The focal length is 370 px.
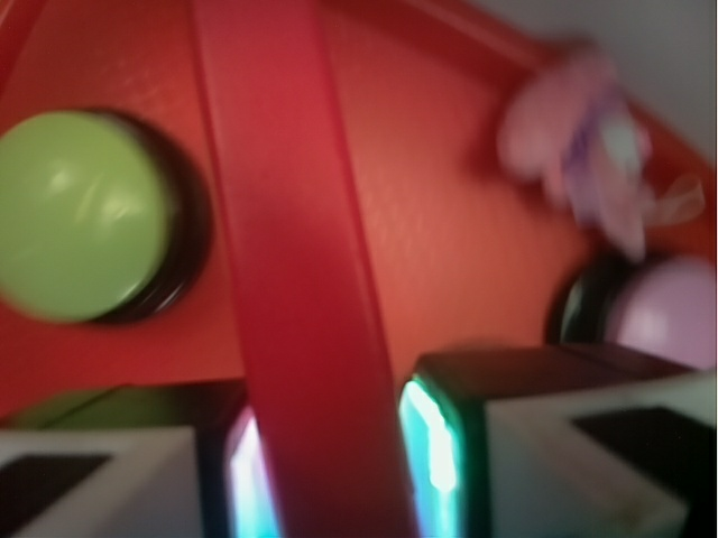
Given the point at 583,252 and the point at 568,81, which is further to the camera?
the point at 583,252

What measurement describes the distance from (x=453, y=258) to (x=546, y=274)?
4.4cm

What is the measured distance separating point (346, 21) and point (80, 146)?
0.358 ft

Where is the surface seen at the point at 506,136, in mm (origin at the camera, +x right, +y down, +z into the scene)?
(60, -50, 131)

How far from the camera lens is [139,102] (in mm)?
142

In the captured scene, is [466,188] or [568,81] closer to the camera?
[568,81]

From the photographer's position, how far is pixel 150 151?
123 millimetres

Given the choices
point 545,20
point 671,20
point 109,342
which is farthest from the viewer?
point 109,342

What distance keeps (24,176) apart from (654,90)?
8.91 inches

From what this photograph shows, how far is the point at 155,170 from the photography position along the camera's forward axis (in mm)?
119

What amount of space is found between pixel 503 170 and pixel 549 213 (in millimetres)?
28

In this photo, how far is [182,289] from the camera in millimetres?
146

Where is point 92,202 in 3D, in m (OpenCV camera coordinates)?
(-0.080, -0.023, 0.114)

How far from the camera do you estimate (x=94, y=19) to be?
0.137m

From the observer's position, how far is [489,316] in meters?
0.162

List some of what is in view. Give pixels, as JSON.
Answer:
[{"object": "block", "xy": [293, 259]}]

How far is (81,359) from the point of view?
15.1 centimetres

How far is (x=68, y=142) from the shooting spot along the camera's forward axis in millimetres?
112
